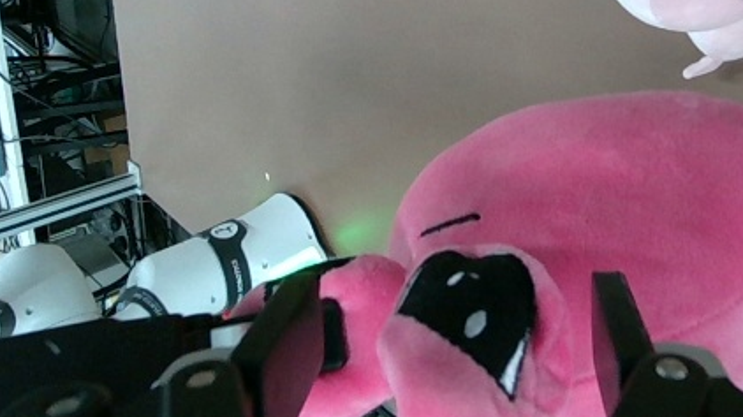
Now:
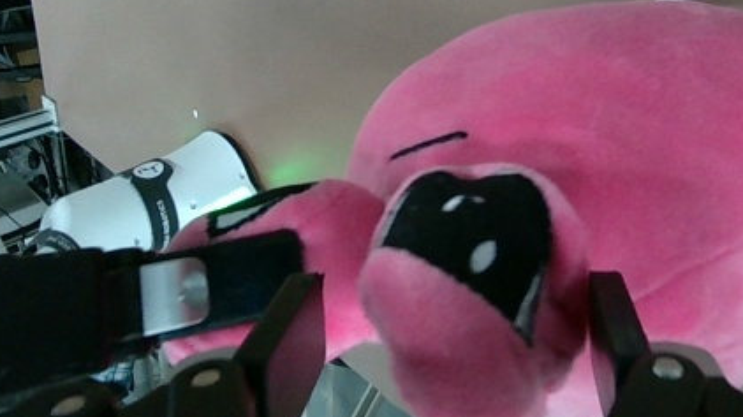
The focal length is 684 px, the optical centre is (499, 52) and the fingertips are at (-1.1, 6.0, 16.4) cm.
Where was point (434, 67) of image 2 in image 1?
[458, 156]
